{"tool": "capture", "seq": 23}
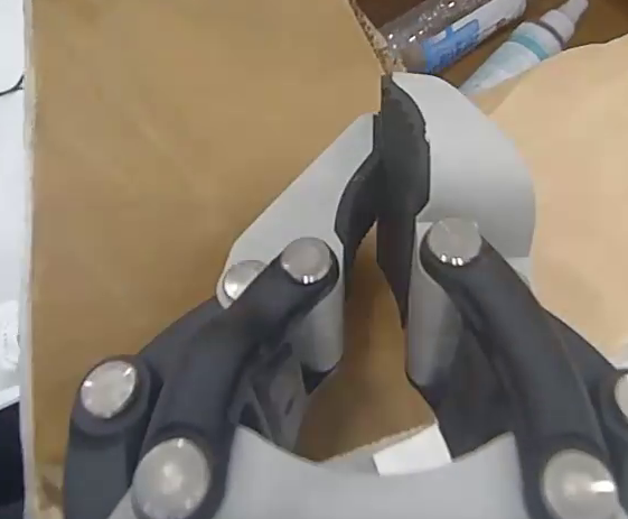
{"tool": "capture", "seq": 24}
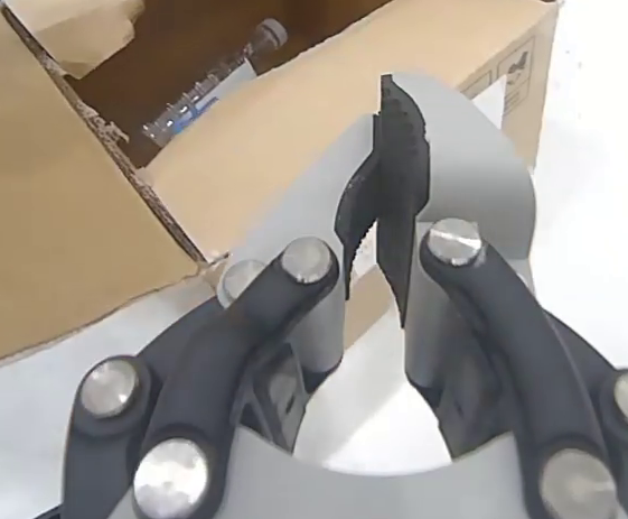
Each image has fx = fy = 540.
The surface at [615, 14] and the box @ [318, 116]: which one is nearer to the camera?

the box @ [318, 116]

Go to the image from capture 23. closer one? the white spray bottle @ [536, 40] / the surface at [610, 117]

the surface at [610, 117]

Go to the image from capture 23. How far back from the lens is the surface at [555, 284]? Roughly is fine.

16 cm

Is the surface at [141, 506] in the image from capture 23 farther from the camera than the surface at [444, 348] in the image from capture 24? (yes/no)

no

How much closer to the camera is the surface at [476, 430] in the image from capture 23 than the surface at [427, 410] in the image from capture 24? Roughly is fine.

26 cm

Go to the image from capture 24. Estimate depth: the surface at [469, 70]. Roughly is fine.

25 cm

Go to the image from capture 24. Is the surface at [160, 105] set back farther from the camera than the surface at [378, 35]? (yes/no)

yes

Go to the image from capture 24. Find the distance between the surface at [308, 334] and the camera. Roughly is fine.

9 cm

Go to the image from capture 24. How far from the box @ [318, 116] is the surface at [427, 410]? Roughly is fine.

19 cm

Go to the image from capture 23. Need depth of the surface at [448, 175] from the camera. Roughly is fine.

10 cm

